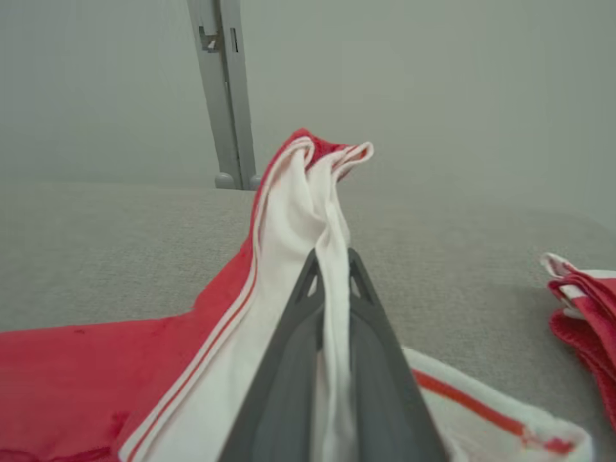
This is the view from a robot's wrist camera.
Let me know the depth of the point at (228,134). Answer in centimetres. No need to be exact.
about 63 centimetres
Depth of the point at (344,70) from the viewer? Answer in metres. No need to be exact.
about 0.54 metres
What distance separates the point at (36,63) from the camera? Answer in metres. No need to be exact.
about 0.57 metres
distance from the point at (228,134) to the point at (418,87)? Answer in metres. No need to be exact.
about 0.36 metres
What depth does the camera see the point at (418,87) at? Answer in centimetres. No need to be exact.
about 54 centimetres
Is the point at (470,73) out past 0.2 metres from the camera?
yes
